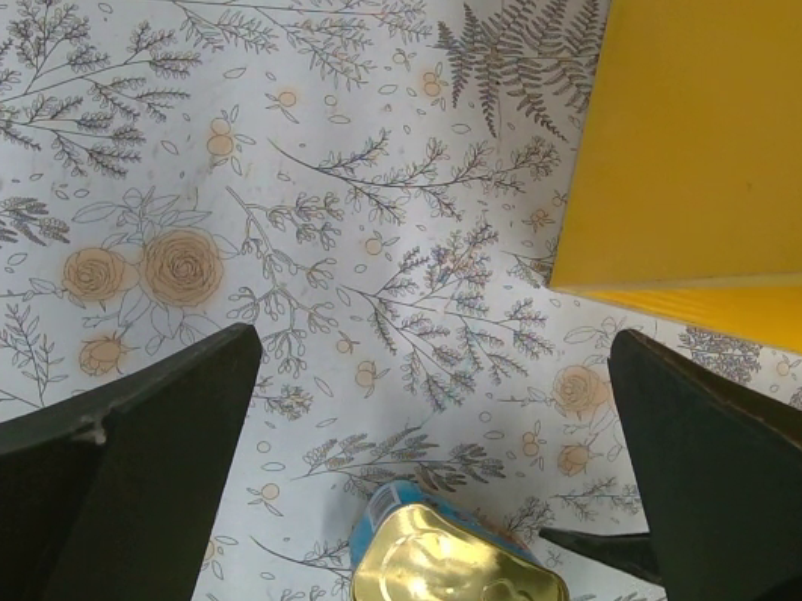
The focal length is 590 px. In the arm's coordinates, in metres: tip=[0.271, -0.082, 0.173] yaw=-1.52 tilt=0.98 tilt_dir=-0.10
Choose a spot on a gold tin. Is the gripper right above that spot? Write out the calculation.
Gold tin: pixel (426, 570)
Going straight down, the gripper lands at: (363, 329)
Gap right in the picture ≈ 0.025 m
Gap up in the picture ≈ -0.105 m
Picture right, in the arm's axes = (cos(yaw), sin(yaw)) = (cos(-1.52), sin(-1.52)) = (0.051, -0.999)
Picture up, in the arm's axes = (-sin(yaw), cos(yaw)) = (0.999, 0.051)
Move = gap right · picture right + gap up · picture up = 0.025 · (0.051, -0.999) + (-0.105) · (0.999, 0.051) = (-0.104, -0.030) m
Goal = tip + move = (0.271, -0.082) + (-0.104, -0.030) = (0.167, -0.112) m
Distance to move = √((-0.104)² + (-0.030)²) = 0.108 m
Lined up (within 0.02 m)? 0.108 ≥ 0.02, so no
